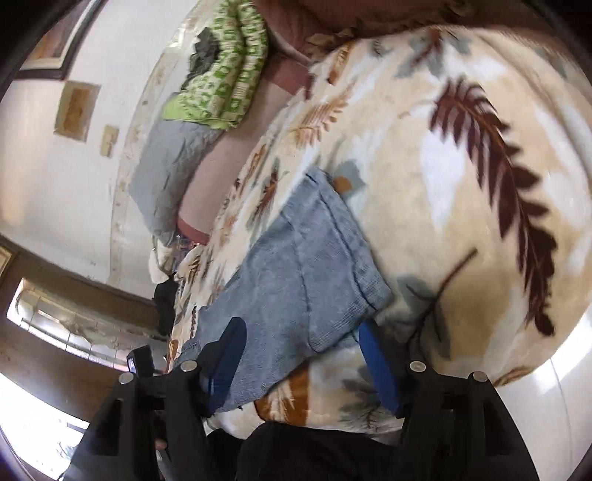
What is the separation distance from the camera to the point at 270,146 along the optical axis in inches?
20.52

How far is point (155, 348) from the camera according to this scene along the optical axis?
125.9cm

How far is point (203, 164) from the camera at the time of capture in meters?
0.71

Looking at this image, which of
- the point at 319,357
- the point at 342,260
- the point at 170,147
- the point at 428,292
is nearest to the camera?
the point at 428,292

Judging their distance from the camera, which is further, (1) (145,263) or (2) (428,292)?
(1) (145,263)

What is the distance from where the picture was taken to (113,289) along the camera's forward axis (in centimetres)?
126.2

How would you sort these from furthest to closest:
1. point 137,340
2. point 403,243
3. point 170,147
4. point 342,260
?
point 137,340 → point 170,147 → point 342,260 → point 403,243

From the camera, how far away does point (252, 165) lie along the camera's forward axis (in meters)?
0.63

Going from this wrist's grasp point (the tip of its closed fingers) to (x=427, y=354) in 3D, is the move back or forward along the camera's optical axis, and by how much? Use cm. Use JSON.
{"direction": "back", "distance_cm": 1.9}

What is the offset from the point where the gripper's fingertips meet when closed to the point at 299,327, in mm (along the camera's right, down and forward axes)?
(-2, 14, 39)

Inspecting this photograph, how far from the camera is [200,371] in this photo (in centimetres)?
7.3

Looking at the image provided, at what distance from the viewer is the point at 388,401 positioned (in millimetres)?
67

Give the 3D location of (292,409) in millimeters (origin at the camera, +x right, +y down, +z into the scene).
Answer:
(-7, 147, 191)

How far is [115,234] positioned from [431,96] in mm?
1620

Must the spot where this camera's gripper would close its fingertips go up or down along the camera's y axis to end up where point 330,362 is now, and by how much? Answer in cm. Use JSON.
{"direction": "down", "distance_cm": 4.4}

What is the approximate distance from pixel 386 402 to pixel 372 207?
0.14 metres

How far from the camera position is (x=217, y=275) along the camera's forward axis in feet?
1.78

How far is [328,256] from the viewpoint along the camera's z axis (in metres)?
0.17

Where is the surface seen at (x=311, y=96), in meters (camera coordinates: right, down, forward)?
(0.025, -0.365, 0.407)

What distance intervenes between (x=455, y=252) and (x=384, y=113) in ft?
0.55

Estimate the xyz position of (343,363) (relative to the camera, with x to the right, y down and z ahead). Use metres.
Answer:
(0.033, 0.077, 0.158)

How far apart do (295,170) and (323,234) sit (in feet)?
0.64

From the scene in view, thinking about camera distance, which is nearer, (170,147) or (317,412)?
(317,412)

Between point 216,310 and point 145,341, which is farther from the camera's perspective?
point 145,341

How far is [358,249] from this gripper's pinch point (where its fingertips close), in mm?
61

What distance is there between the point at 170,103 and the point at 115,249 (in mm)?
1101

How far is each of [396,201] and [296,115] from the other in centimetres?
40.8
